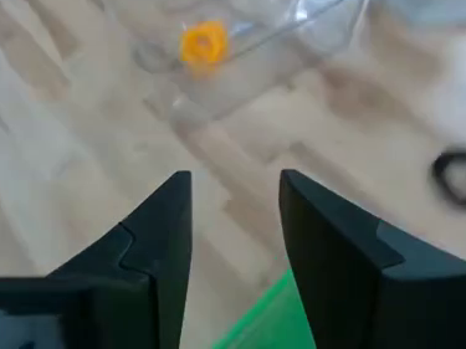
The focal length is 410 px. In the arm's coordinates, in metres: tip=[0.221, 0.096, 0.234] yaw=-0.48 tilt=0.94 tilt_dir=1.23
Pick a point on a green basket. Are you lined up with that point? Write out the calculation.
Green basket: pixel (272, 328)
Where the gripper would land if lowered vertically: (278, 307)
Gap right in the image ≈ -0.006 m
Gap up in the image ≈ -0.011 m
Image right, in the arm's axes = (cos(yaw), sin(yaw)) = (cos(-0.48), sin(-0.48)) = (0.887, -0.462)
Image up, in the arm's axes = (-sin(yaw), cos(yaw)) = (0.462, 0.887)
Move = gap right · image right + gap up · image up = -0.006 · (0.887, -0.462) + (-0.011) · (0.462, 0.887) = (-0.010, -0.007) m
New position = tip + move = (0.221, 0.096) + (-0.010, -0.007) = (0.211, 0.089) m
Length of the move = √((-0.010)² + (-0.007)²) = 0.012 m
Lined up (within 0.02 m)? 0.012 < 0.02, so yes
